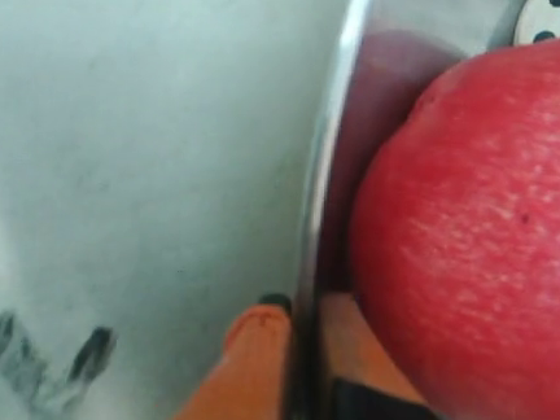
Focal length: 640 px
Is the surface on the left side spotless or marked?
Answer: Marked with dark smudges
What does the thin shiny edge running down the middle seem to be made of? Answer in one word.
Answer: Metal
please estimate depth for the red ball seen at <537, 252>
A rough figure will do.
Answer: Looks like 0.10 m.
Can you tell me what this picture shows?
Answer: A close-up of a round red object beside a thin shiny rim, with blurry orange gripper tips at the bottom and a pale, smudged surface on the left.
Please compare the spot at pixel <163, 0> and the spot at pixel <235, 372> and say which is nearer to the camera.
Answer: The spot at pixel <235, 372> is nearer the lens.
